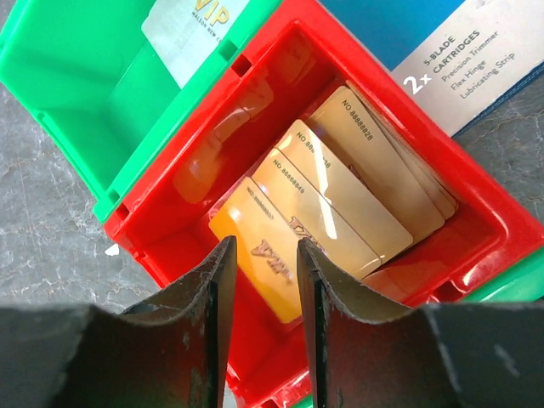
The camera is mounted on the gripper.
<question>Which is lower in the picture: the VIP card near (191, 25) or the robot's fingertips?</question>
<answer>In the picture, the robot's fingertips appear lower than the VIP card near (191, 25).</answer>
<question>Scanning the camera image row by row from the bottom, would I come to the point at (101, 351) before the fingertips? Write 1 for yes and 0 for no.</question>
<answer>1.</answer>
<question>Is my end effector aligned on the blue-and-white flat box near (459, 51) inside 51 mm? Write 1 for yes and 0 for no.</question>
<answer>0</answer>
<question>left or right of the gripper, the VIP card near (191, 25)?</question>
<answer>To bring the tool in line with the VIP card near (191, 25), nudge it left.</answer>
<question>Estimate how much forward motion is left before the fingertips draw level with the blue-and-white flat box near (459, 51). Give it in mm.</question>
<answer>Along where the gripper points, the separation between its tips and the blue-and-white flat box near (459, 51) is 61 mm.</answer>
